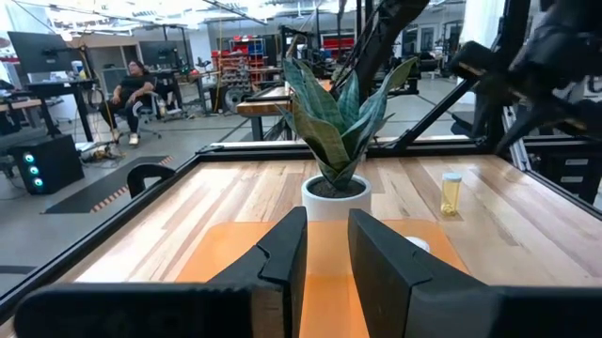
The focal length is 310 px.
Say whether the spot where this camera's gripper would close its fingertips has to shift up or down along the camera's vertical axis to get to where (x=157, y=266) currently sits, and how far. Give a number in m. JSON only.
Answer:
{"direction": "down", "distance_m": 0.113}

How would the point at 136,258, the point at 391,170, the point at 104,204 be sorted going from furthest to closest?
the point at 104,204, the point at 391,170, the point at 136,258

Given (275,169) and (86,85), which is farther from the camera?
(86,85)

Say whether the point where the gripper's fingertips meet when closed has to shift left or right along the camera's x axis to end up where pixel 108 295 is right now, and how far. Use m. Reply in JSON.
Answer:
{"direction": "left", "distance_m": 0.033}

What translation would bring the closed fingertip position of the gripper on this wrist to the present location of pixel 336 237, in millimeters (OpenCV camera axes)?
(29, 57, 248)

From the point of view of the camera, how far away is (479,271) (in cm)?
37.7

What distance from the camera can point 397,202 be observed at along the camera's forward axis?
56.5cm

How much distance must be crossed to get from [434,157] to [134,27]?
5.46m

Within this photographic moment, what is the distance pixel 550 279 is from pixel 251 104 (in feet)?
4.71

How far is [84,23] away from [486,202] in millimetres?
5691

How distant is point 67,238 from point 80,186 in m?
1.23

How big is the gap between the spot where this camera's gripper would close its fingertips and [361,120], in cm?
26.5

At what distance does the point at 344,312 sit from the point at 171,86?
533.7 cm

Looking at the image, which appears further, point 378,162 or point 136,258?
point 378,162

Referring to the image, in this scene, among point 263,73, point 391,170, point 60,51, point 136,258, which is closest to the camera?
point 136,258

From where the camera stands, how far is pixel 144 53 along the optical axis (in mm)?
4876

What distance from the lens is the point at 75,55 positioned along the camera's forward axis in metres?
3.72

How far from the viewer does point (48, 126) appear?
3352 mm

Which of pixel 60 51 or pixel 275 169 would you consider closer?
pixel 275 169

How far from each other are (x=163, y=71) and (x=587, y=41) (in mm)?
5345

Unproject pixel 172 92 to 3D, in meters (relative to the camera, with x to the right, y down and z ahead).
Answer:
(-2.148, -1.316, 4.983)

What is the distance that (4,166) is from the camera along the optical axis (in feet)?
10.95

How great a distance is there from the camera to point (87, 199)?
281.0cm

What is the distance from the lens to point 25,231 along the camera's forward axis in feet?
7.62

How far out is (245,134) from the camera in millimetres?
4066

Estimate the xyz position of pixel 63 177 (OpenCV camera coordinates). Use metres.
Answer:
(-2.552, 0.058, 3.206)

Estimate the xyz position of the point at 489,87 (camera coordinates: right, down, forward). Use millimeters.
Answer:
(250, -114, 405)
